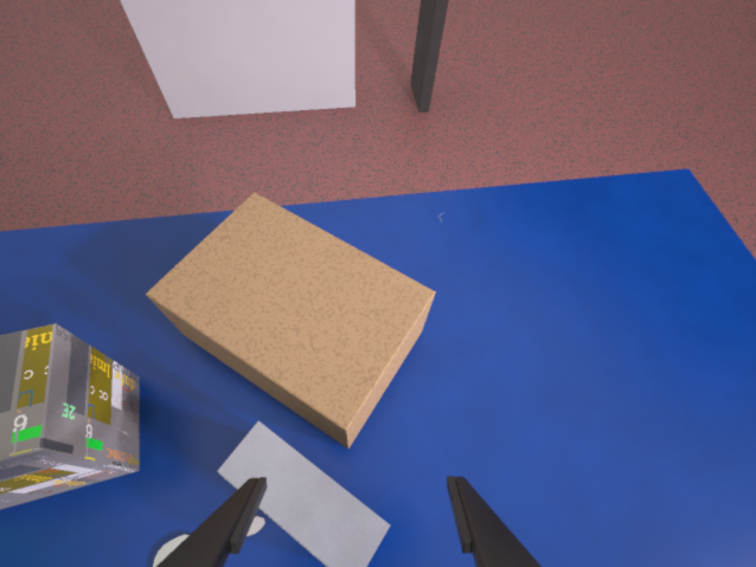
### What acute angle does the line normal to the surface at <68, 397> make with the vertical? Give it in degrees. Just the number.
90

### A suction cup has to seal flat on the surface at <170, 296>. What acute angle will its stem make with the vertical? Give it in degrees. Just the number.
0

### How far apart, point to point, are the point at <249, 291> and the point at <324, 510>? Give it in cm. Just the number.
11.7

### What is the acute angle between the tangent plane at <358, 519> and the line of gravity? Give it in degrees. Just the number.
90

